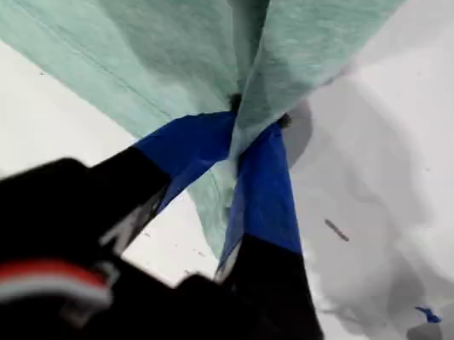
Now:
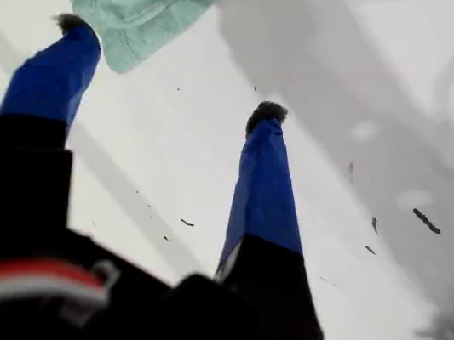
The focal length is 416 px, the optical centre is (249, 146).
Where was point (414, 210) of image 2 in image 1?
[325, 220]
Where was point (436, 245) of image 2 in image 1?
[344, 249]
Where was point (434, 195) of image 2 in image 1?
[347, 211]
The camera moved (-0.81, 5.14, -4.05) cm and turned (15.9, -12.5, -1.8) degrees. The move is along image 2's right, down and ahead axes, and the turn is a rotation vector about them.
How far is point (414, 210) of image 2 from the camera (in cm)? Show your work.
In image 1: (325, 220)
Lens distortion: small
Corrected for the turn = (325, 220) rotated by (-15.9, 12.5, 1.8) degrees = (433, 364)
Shift in y = 364 − 210 = 154 px
Pixels from centre = 364 − 146 = 218 px
Depth = (focal length × move down − pixels from centre × move ahead) / shift = (416 × 5.14 − 218 × (-4.05)) / 154 = (2138.24 − (-882.9)) / 154 = 3021.14 / 154 = 19.6 cm
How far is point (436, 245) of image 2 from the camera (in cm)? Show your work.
In image 1: (344, 249)
Lens distortion: small
Corrected for the turn = (344, 249) rotated by (-15.9, 12.5, 1.8) degrees = (460, 406)
Shift in y = 406 − 245 = 161 px
Pixels from centre = 406 − 146 = 260 px
Depth = (focal length × move down − pixels from centre × move ahead) / shift = (416 × 5.14 − 260 × (-4.05)) / 161 = (2138.24 − (-1053)) / 161 = 3191.24 / 161 = 19.8 cm
